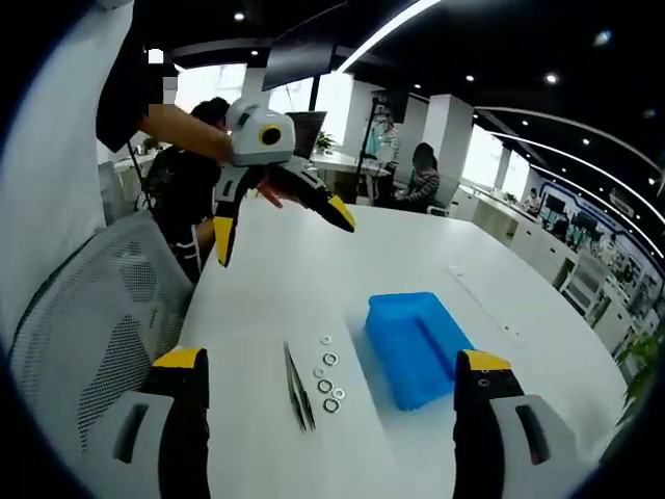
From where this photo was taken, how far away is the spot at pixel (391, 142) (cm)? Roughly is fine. 189 cm
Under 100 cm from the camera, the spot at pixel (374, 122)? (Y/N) N
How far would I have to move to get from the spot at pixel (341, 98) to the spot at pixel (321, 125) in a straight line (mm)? 3875 mm
